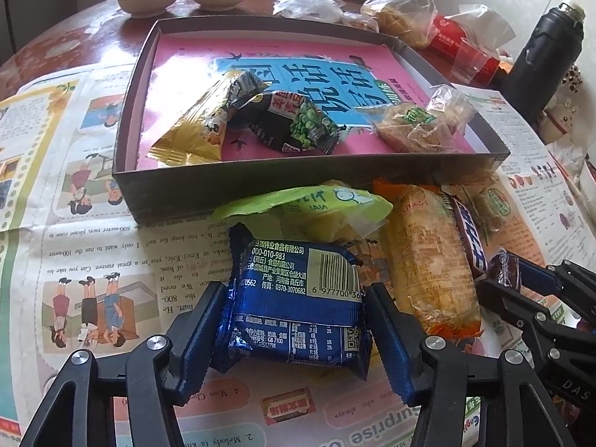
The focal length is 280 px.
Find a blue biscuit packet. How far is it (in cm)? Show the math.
Location: (293, 304)
Endpoints: (226, 303), (363, 310)
Size in pixels = sqrt((363 - 226)^2 + (310 - 303)^2) = 137 px
Actual size ≈ 5.6 cm
Depth = focal length * actual size / size in pixels = 280 * 5.6 / 137 = 11.4 cm
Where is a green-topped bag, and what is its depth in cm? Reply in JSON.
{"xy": [305, 203], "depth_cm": 12.8}
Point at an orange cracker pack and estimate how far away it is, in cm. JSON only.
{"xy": [430, 262], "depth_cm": 13.5}
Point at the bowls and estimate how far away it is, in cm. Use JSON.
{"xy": [144, 0], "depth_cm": 27.7}
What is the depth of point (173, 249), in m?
0.131
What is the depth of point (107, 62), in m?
0.222
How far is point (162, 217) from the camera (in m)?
0.135
